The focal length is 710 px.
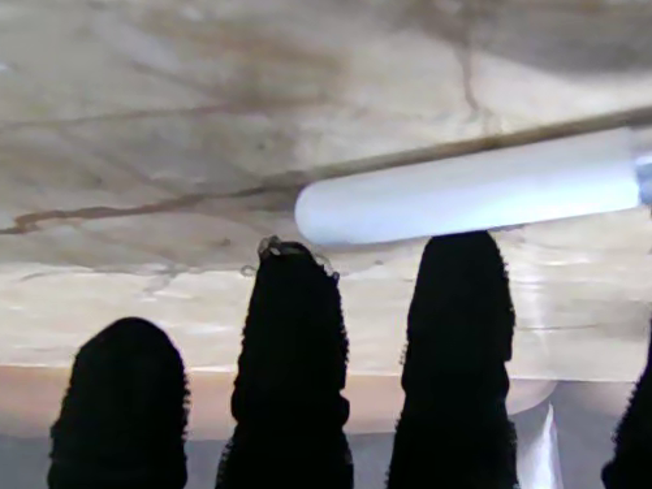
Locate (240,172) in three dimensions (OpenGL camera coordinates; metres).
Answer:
(-0.013, 0.011, -0.118)

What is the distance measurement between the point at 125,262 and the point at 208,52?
0.303 ft

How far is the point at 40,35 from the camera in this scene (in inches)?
3.23

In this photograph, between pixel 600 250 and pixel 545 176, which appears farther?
pixel 600 250

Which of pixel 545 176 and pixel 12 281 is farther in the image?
pixel 12 281

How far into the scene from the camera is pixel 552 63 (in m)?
0.085

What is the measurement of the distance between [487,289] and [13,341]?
0.205 m

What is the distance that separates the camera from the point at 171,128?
10.3cm

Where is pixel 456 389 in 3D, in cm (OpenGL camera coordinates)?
(2.0, -2.3, -10.8)

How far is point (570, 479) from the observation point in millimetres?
444

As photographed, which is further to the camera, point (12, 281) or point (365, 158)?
point (12, 281)

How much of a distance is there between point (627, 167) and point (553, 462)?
390 mm

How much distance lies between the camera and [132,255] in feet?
0.534

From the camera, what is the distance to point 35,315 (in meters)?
0.223

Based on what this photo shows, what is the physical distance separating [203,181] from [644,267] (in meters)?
0.125

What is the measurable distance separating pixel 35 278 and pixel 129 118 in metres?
0.095

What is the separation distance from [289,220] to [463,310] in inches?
1.71

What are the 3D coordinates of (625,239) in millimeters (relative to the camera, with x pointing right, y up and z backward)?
(71, 1, -163)

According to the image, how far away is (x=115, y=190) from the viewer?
125 mm

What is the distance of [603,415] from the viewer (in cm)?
47.1

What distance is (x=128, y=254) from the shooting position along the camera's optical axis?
160mm
